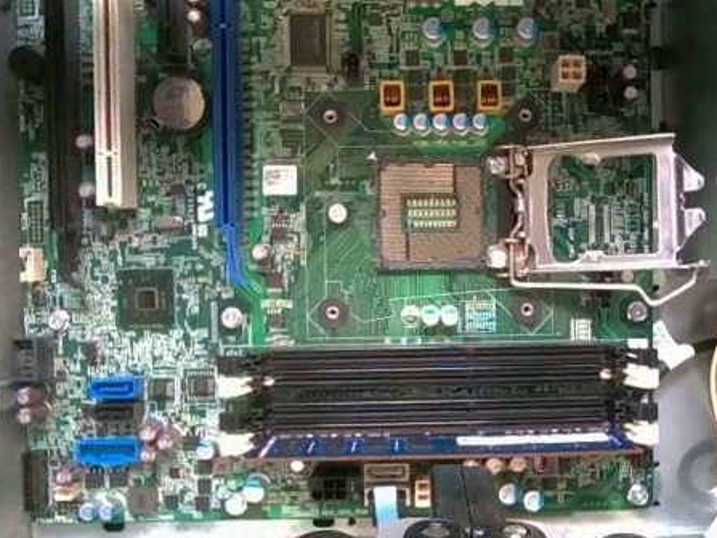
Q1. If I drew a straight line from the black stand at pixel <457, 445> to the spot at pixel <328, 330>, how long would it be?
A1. no black stand visible

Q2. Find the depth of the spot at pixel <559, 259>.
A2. 23.9 cm

